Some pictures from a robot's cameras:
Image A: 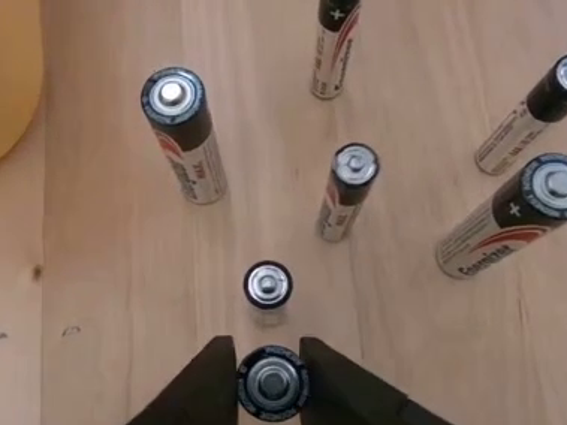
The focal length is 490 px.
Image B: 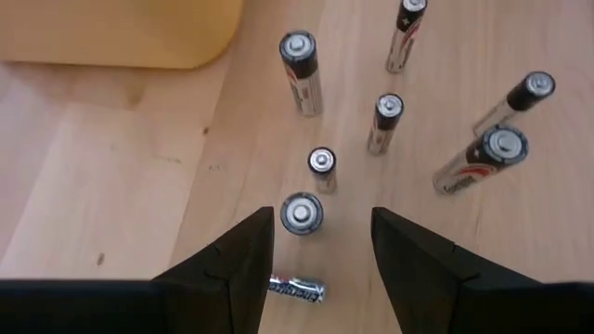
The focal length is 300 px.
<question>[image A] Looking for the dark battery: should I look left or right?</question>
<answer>Left.</answer>
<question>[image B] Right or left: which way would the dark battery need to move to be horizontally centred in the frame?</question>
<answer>Left.</answer>
